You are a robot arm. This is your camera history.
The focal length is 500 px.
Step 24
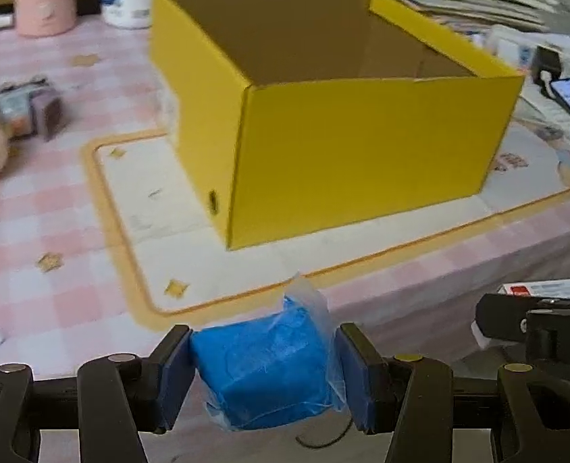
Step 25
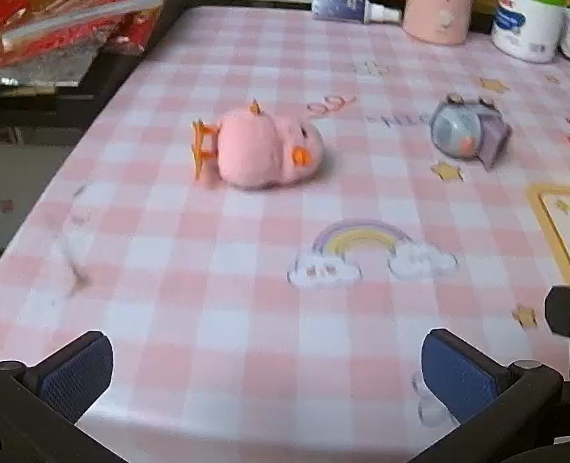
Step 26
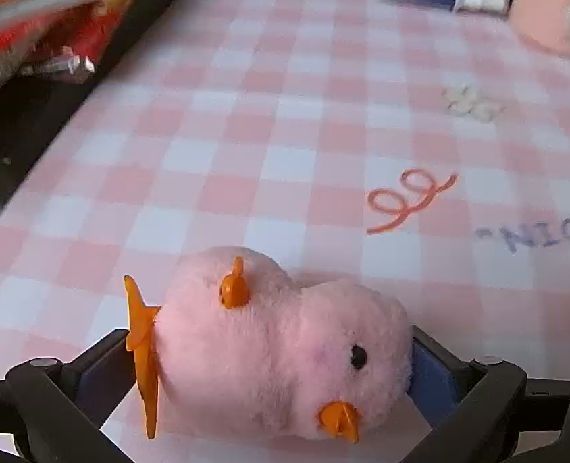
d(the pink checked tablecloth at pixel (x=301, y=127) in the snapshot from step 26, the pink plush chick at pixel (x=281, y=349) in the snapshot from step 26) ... 18.7 centimetres
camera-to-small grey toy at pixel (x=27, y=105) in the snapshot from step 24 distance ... 38.7 centimetres
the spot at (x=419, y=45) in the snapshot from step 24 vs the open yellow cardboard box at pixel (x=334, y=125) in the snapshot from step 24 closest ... the open yellow cardboard box at pixel (x=334, y=125) in the snapshot from step 24
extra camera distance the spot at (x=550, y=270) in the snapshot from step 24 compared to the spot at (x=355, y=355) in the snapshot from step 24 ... 33.9 centimetres
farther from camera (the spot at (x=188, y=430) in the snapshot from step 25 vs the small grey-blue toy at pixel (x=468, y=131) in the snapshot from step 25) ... the small grey-blue toy at pixel (x=468, y=131) in the snapshot from step 25
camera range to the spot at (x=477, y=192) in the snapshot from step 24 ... 43.8 centimetres
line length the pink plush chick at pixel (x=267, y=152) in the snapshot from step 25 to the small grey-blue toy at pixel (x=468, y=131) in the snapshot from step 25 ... 16.6 centimetres
